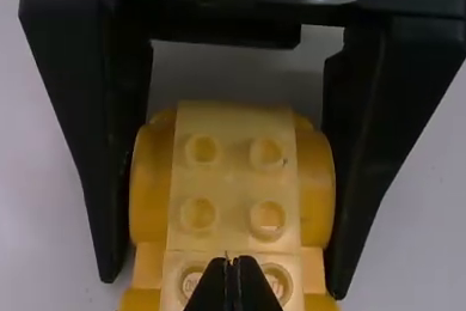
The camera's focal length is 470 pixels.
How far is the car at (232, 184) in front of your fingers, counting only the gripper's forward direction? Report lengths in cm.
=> 2.6 cm
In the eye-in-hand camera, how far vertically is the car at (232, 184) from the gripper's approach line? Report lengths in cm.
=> up: 0.7 cm
